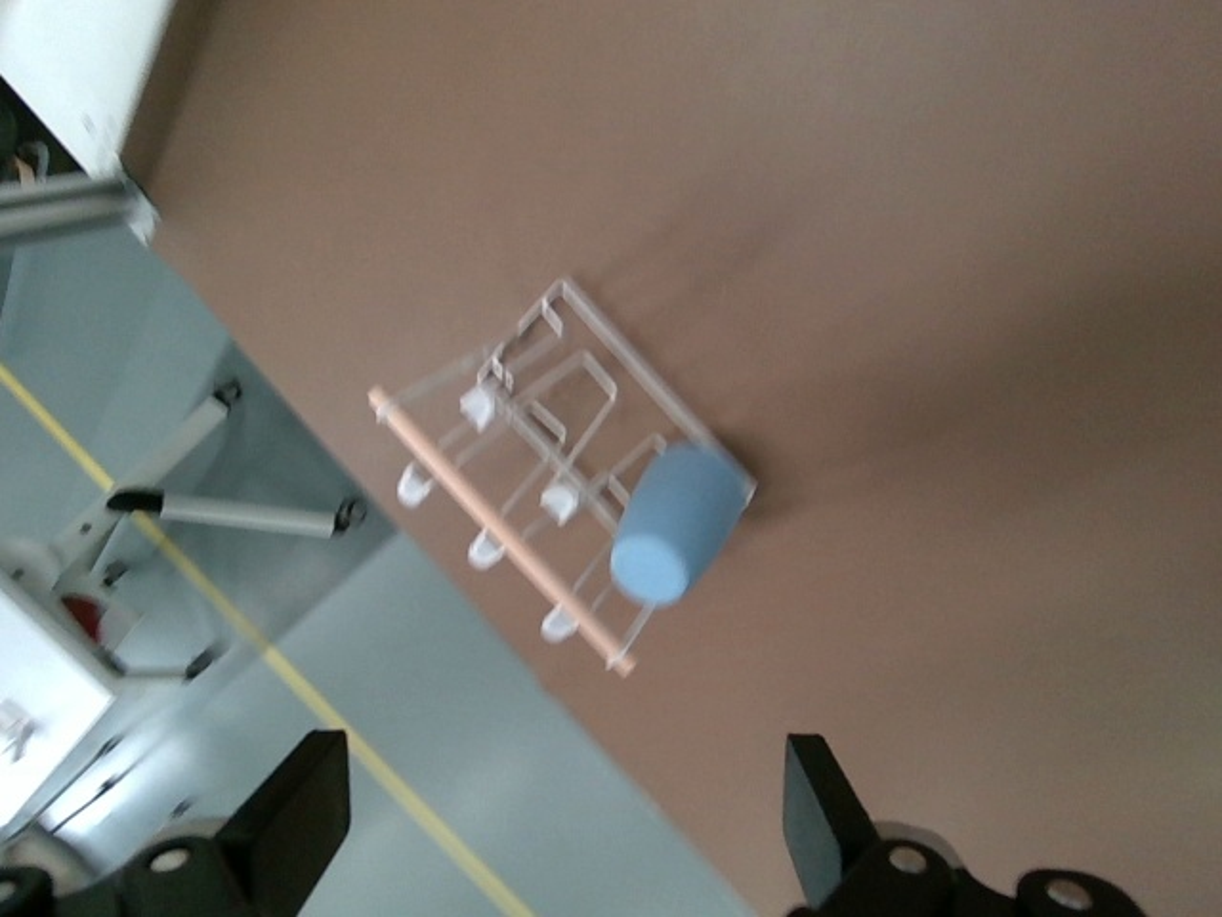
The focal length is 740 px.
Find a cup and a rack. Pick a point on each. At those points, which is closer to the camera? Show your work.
Cup: pixel (676, 524), depth ≈ 47.4 cm
Rack: pixel (545, 449), depth ≈ 62.8 cm
Compare the depths: 47.4 < 62.8
Closer: cup
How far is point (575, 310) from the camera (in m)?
0.566
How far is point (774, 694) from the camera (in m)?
0.669
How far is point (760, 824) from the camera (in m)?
0.761
